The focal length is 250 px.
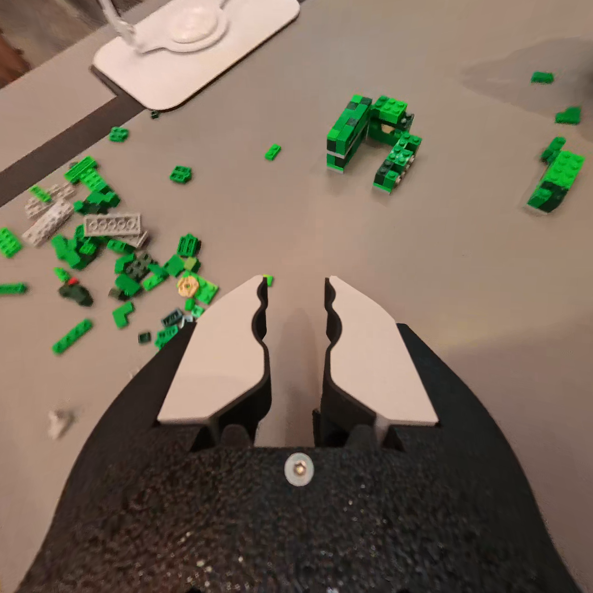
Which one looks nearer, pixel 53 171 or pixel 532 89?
pixel 532 89

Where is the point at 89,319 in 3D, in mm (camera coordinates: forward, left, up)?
(201, 167, -18)

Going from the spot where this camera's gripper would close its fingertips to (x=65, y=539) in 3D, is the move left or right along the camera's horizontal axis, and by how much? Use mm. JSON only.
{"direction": "left", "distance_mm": 41}

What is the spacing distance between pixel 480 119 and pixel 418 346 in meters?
0.254

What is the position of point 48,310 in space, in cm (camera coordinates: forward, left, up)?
(20.7, 20.6, -1.2)

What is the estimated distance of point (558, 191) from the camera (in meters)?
0.177

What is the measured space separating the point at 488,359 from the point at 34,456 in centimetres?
31.3

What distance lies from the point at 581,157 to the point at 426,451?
0.258 metres

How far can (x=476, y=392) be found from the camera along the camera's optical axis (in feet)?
0.511

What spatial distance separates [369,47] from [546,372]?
13.56 inches

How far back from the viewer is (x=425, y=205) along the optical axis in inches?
7.92

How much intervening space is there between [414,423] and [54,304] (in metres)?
0.275

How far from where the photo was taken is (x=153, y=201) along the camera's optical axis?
0.233 metres

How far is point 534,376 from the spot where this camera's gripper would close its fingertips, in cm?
16.0

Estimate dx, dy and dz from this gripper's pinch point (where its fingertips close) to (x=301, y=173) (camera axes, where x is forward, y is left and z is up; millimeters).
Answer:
(81, -5, 102)

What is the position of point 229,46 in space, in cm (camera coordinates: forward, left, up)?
(28.8, 7.8, 29.0)

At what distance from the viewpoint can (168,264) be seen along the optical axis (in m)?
0.207

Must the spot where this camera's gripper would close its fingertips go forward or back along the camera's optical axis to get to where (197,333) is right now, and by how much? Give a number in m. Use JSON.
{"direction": "back", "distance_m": 0.056}

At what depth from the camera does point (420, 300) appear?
7.00 inches

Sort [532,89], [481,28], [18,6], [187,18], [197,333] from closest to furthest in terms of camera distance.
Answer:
1. [197,333]
2. [532,89]
3. [481,28]
4. [187,18]
5. [18,6]

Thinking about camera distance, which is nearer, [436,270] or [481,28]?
[436,270]

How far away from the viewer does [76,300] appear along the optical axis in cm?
19.8

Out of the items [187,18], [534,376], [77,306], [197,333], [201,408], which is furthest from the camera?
[187,18]

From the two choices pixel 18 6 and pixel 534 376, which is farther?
pixel 18 6

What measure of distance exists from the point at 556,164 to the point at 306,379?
243 millimetres

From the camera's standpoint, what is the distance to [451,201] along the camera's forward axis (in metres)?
0.200

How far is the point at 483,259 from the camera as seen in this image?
0.182 m
